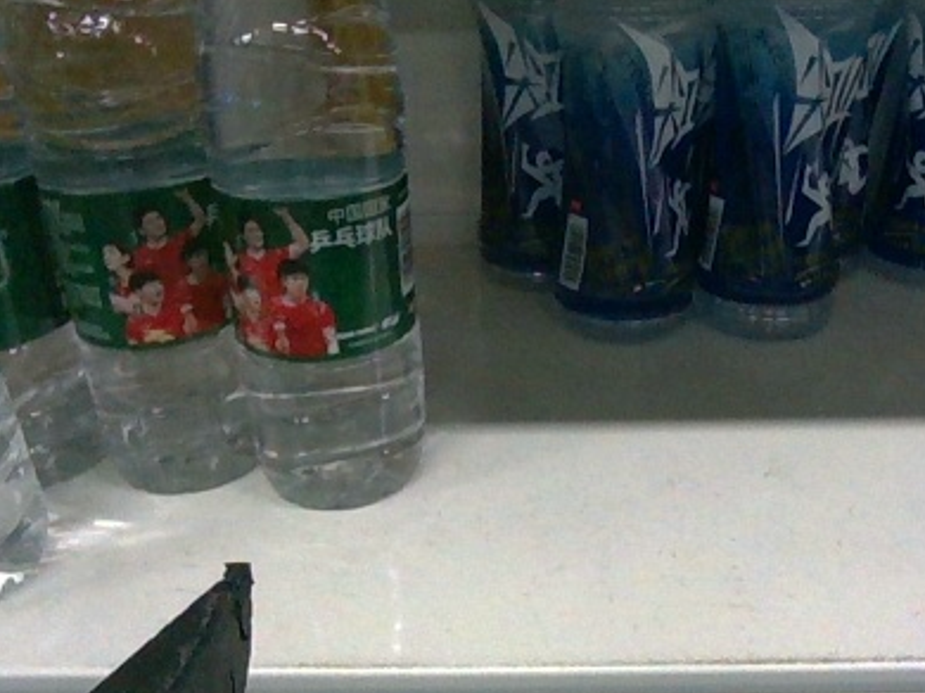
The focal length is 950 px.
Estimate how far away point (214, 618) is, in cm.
9.2
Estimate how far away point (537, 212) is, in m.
0.493
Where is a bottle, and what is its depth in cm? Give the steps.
Location: (297, 48)
Edges: (212, 161), (403, 140)
Size in the image = sqrt((403 - 212)^2 + (161 - 140)^2) = 192 px
Actual size: about 5.8 cm
Depth = focal length * actual size / size in the image = 950 * 5.8 / 192 = 28.7 cm
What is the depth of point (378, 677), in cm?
27.6
